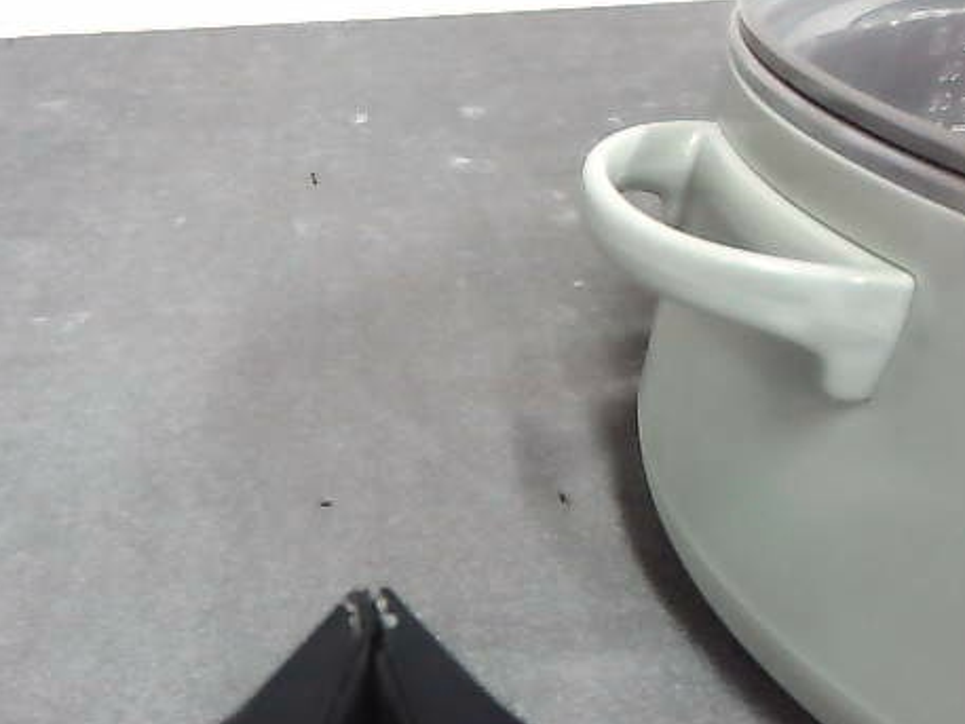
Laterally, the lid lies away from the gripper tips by 14 centimeters right.
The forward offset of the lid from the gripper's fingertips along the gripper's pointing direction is 17 centimeters.
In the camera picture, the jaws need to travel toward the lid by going up.
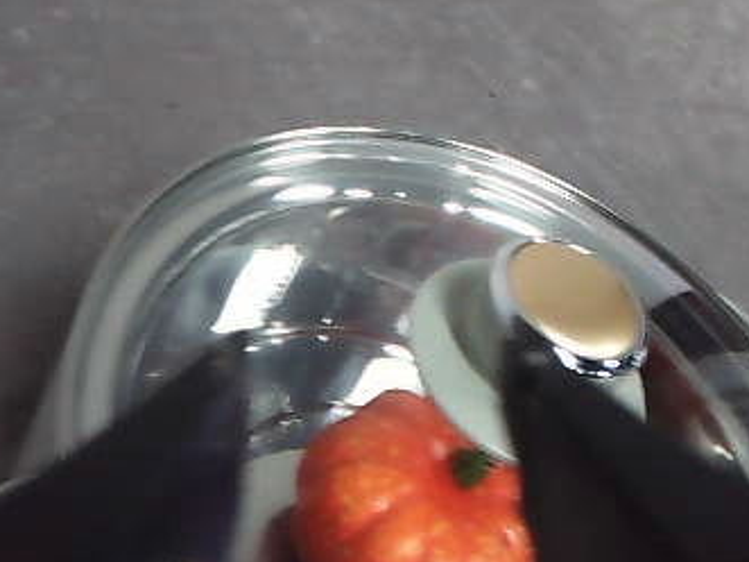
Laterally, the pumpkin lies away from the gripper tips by 1 centimeter right.
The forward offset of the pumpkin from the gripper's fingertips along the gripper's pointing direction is 13 centimeters.
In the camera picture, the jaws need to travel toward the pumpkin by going down.
